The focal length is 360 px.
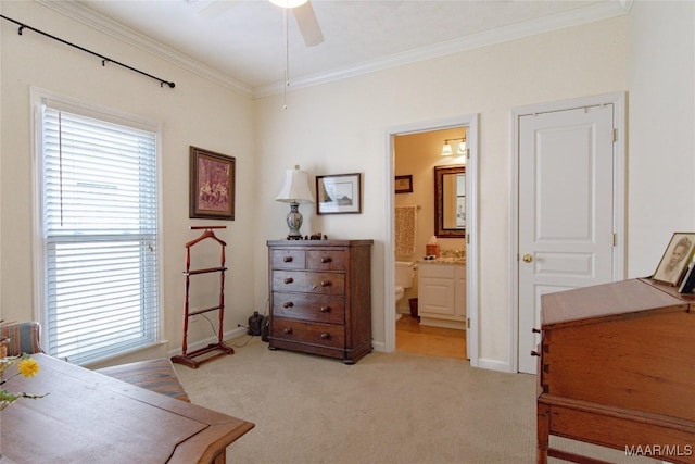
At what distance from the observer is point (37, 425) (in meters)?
0.96

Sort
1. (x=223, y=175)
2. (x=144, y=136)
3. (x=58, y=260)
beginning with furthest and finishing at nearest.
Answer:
1. (x=223, y=175)
2. (x=144, y=136)
3. (x=58, y=260)

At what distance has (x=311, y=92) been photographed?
380 cm

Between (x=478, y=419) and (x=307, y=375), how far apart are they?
1311 mm

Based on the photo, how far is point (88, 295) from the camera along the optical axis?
2.62m

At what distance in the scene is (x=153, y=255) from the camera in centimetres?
308

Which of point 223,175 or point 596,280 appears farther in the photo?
point 223,175

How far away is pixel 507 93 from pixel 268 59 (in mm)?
2155

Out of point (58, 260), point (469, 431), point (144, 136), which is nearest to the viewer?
point (469, 431)

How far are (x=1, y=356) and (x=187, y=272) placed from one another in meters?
2.23

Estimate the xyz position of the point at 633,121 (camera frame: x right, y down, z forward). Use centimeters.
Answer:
(192, -74, 242)

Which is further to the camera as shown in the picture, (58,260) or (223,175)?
(223,175)

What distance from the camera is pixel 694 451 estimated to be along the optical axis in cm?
94

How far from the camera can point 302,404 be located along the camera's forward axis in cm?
238

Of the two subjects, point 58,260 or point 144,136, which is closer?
point 58,260

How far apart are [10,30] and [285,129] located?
88.3 inches

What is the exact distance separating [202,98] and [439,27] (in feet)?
7.48

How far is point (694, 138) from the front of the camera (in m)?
1.45

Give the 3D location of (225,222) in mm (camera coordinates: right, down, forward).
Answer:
(-1294, -103, 3811)

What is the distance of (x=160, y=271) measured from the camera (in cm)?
312

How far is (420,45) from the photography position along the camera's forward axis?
3.13m

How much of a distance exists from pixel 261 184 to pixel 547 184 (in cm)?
289

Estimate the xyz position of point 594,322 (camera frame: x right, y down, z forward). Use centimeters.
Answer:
(73, 27, 106)
